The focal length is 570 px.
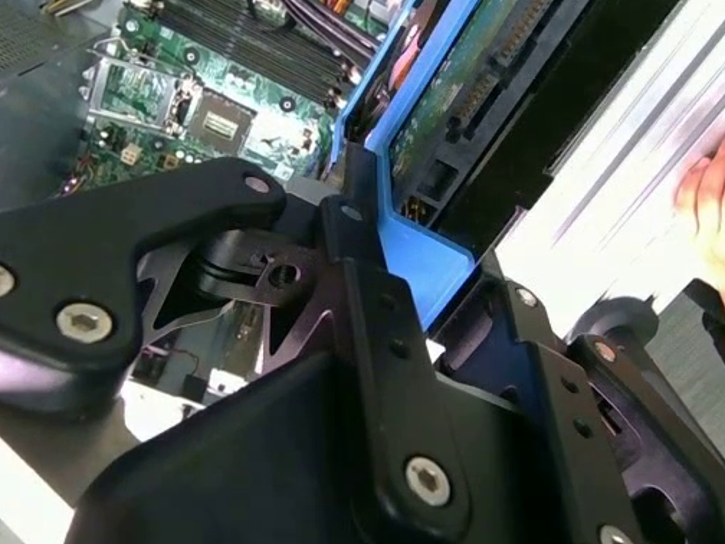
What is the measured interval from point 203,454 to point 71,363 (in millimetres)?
17

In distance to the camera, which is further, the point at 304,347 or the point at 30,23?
the point at 30,23

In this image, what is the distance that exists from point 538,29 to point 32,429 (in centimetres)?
11.0

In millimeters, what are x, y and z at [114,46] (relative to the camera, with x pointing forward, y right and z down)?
(387, -173, -157)

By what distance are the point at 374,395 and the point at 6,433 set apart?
42mm

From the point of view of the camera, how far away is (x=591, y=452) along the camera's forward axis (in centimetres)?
8.3

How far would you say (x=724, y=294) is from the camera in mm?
471

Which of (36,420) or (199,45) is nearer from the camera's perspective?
(36,420)

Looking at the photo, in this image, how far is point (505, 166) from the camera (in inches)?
4.99

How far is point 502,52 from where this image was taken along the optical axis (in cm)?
11.6

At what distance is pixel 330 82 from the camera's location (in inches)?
15.75

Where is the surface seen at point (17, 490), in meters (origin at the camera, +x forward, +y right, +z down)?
(0.064, -0.038, 0.024)

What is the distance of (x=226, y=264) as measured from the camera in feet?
0.344

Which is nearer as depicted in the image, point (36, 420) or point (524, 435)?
point (36, 420)

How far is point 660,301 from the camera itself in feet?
1.749

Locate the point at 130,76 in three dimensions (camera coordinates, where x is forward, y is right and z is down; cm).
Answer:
(40.1, -16.7, -14.1)

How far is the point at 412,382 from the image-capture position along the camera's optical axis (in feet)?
0.253

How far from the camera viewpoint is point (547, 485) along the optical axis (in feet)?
0.257

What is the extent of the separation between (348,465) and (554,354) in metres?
0.049

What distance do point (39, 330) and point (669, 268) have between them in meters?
0.548

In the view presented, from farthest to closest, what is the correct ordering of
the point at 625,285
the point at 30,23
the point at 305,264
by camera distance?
the point at 625,285
the point at 30,23
the point at 305,264

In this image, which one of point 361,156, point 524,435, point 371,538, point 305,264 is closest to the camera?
point 371,538
